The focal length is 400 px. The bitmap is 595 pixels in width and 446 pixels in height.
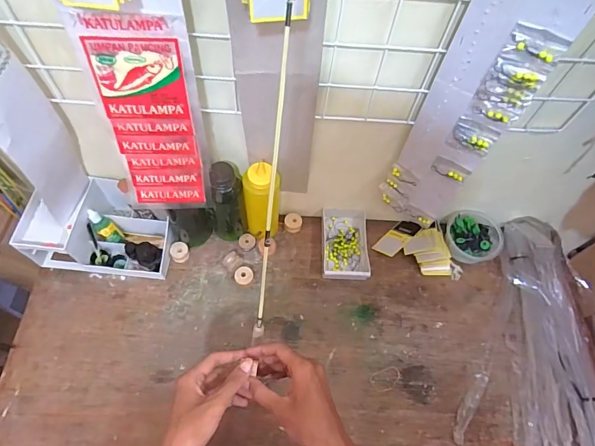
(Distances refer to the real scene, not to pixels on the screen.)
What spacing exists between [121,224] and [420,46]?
22.32 inches

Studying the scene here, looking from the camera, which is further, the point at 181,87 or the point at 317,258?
the point at 317,258

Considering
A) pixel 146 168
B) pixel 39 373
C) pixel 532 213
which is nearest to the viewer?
pixel 146 168

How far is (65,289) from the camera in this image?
709mm

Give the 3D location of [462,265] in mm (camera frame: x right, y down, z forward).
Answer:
(316, 83, 760)

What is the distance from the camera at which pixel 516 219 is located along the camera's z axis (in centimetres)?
75.8

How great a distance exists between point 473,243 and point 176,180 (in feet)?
1.743

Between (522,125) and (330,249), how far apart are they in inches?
14.67

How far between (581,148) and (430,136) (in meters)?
0.250

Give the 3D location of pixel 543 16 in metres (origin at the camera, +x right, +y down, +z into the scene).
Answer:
(0.222, -0.186, 0.360)

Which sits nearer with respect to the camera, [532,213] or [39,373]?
[39,373]

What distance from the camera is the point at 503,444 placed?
2.036 ft

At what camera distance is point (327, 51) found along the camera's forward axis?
45.8cm

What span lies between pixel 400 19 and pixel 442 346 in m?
0.526

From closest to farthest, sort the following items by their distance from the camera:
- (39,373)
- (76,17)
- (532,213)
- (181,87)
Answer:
(76,17) < (181,87) < (39,373) < (532,213)

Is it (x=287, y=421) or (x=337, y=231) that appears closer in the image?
(x=287, y=421)

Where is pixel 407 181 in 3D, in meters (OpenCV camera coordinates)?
(0.175, -0.066, 0.629)

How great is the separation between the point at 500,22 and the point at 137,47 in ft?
1.207

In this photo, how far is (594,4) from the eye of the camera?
1.096 ft

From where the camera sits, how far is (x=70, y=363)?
0.636 meters

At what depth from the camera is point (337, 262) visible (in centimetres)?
74.6

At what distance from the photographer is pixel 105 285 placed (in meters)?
0.707

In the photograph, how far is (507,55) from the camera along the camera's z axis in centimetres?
39.6
